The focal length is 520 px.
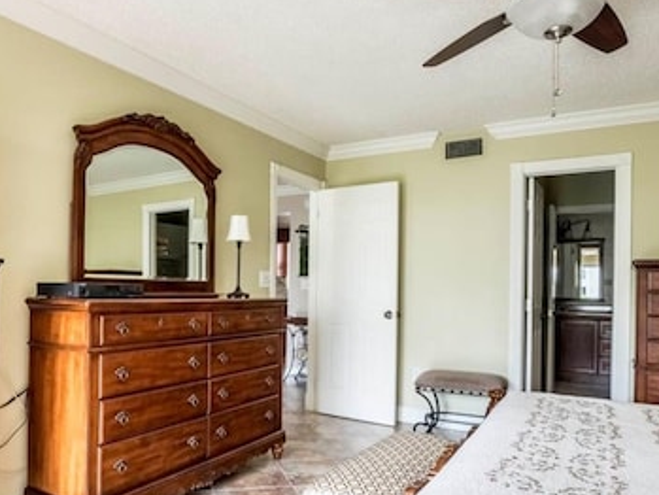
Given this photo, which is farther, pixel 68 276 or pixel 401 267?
pixel 401 267

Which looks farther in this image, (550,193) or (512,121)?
(550,193)

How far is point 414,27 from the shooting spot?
2784 mm

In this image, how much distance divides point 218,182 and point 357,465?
2310 millimetres

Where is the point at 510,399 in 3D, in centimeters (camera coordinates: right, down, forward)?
(79, 68, 240)

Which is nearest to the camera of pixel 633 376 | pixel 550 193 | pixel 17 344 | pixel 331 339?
pixel 17 344

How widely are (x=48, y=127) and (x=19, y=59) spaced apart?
0.32 meters

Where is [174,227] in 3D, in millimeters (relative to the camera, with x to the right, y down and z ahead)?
(-994, -121, 3238)

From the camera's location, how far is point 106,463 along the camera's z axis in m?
2.10

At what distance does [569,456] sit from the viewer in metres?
1.60

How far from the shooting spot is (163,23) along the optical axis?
2659mm

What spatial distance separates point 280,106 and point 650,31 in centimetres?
220

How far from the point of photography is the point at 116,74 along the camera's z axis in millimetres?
2874

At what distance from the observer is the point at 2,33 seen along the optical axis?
2.31 meters

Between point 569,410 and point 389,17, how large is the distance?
195cm

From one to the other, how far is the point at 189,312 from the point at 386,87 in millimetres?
2010

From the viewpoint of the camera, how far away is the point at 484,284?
4.45 meters

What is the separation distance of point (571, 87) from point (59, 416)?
363 cm

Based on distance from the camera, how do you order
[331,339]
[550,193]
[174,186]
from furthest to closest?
[550,193], [331,339], [174,186]

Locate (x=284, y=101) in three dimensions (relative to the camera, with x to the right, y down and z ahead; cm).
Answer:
(-35, -103, 380)

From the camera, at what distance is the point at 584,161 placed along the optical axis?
14.0 feet

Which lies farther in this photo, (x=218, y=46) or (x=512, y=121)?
(x=512, y=121)

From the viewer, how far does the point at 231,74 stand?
3.32 m
